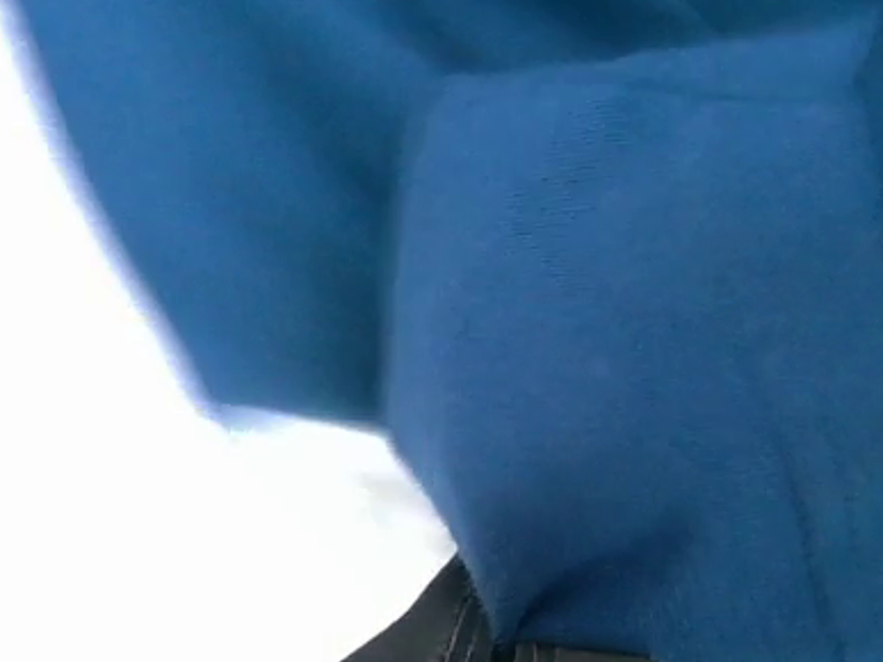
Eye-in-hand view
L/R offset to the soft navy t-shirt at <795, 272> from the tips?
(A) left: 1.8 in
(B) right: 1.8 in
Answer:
(B) right: 1.8 in
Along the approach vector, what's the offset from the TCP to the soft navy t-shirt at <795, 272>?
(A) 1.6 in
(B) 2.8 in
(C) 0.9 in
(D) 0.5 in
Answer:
(A) 1.6 in
